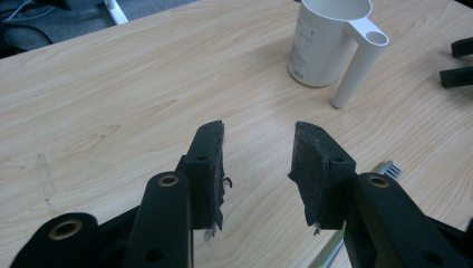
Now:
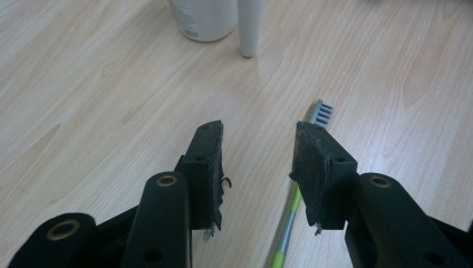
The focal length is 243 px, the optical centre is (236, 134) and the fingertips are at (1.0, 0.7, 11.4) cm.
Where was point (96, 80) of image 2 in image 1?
[213, 81]
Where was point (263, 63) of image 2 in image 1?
[348, 116]
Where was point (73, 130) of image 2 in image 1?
[184, 107]
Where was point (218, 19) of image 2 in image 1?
[325, 70]
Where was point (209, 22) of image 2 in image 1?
[316, 71]
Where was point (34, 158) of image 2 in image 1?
[150, 114]
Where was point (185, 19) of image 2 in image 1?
[300, 62]
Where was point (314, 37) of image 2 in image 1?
[396, 112]
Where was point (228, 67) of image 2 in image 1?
[317, 109]
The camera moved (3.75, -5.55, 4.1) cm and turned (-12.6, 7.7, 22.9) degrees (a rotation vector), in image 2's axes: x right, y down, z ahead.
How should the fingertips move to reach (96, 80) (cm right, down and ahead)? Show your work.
In image 1: (213, 81)
Lens distortion: small
Without the rotation = (213, 81) rotated by (12.6, -7.7, -22.9) degrees = (145, 42)
Shift in x = 145 − 96 = 49 px
Pixels from centre = 145 − 236 = -91 px
Depth = (focal length × move right − pixels from centre × move ahead) ÷ shift = (243 × 3.75 − (-91) × 4.1) ÷ 49 = (911.25 − (-373.1)) ÷ 49 = 1284.35 ÷ 49 = 26.2 cm
Right of the camera ≈ -15.3 cm
Down from the camera ≈ -5.8 cm
From the fingertips = (right, down, depth) − fingertips = (-15.3, -5.8, 26.2) − (1.0, 0.7, 11.4) = (-16.3, -6.5, 14.8) cm
If I closed now, would that point be between the fingertips? no
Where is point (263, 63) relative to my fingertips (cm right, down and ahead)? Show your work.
In image 1: (348, 116)
Lens distortion: small
Without the rotation = (348, 116) rotated by (12.6, -7.7, -22.9) degrees = (290, 27)
Shift in y = 27 − 63 = -36 px
Pixels from centre = 27 − 134 = -107 px
Depth = (focal length × move down − pixels from centre × move ahead) ÷ shift = (243 × (-5.55) − (-107) × 4.1) ÷ (-36) = (-1348.65 − (-438.7)) ÷ (-36) = -909.95 ÷ (-36) = 25.3 cm
Right of the camera = (x − centre x) × depth ÷ focal length = (263 − 236) × 25.3 ÷ 243 = 2.8 cm
Down from the camera = (y − centre y) × depth ÷ focal length = (63 − 134) × 25.3 ÷ 243 = -7.4 cm
From the fingertips = (right, down, depth) − fingertips = (2.8, -7.4, 25.3) − (1.0, 0.7, 11.4) = (1.8, -8.1, 13.9) cm
If I closed now, would that point be between the fingertips? no
